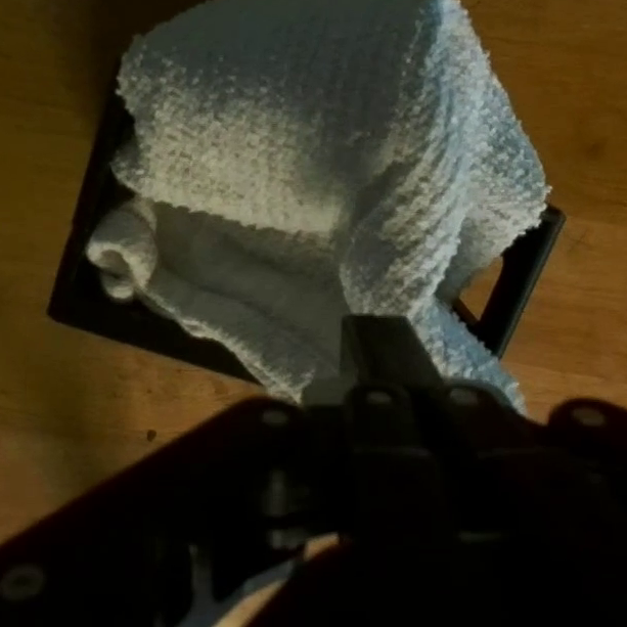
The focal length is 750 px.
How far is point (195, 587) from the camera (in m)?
0.102
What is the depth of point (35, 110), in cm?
33.7
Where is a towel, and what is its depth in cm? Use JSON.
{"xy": [289, 96], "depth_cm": 18.2}
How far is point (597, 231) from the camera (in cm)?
35.3
